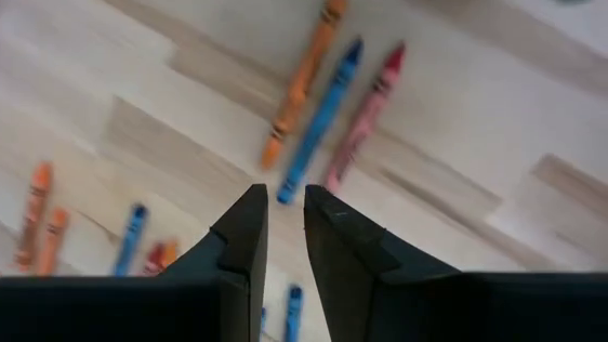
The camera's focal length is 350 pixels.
Aligning the TCP with the orange crayon @ (334, 5) requires a shift to the right.
To aim the arm at the longer blue crayon @ (344, 75), jog it 30 mm to the right and 27 mm up.
The longer blue crayon @ (344, 75) has a depth from the camera of 167 mm.
